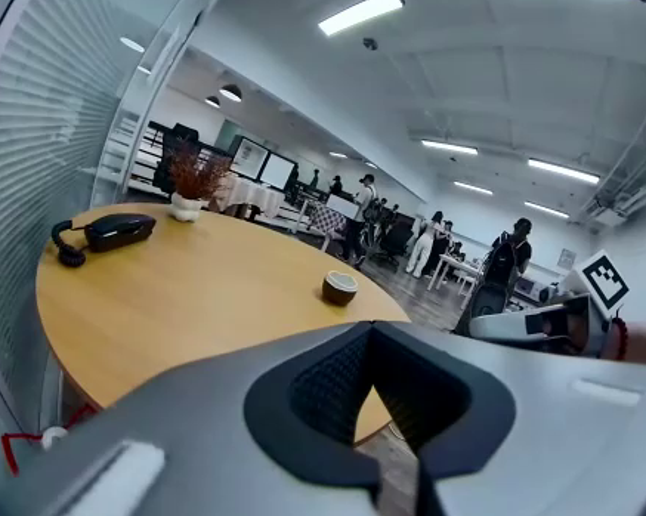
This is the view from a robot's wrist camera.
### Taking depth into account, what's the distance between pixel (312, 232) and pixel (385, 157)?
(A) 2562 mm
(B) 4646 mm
(A)

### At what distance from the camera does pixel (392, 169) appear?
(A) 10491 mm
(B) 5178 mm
(B)

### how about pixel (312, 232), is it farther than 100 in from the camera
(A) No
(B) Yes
(B)

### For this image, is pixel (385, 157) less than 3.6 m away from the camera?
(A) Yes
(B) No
(B)

